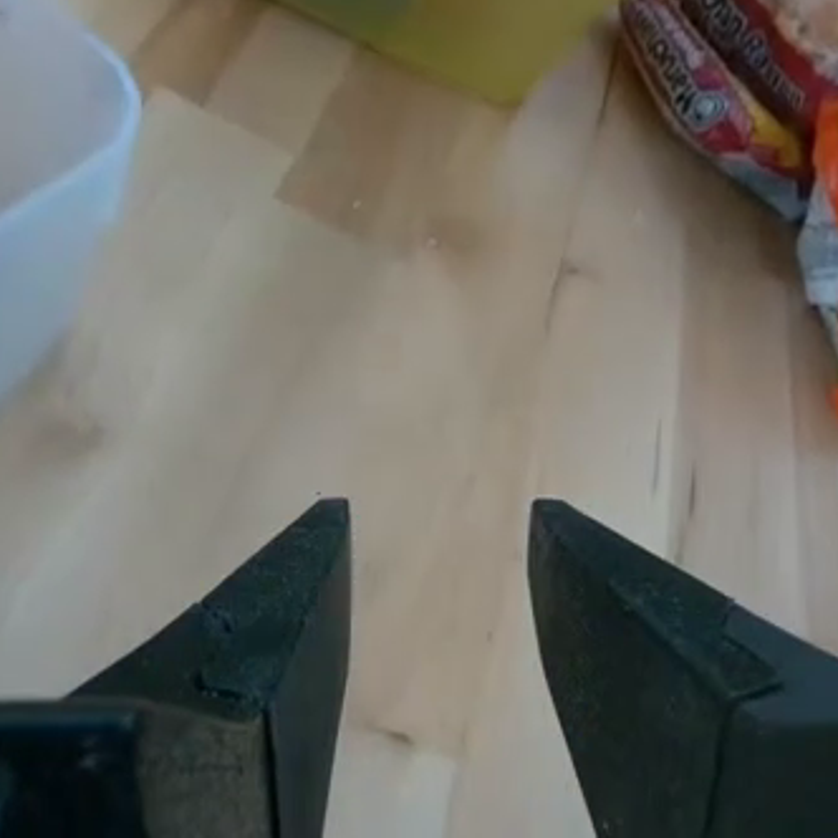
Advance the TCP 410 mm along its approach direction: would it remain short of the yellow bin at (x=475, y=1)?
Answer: nope
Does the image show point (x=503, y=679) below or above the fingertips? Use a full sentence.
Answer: In the image, point (x=503, y=679) is below the fingertips.
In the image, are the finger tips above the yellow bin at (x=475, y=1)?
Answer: Nope.
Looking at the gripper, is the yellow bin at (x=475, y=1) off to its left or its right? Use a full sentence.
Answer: With the gripper as reference, the yellow bin at (x=475, y=1) sits to the right.
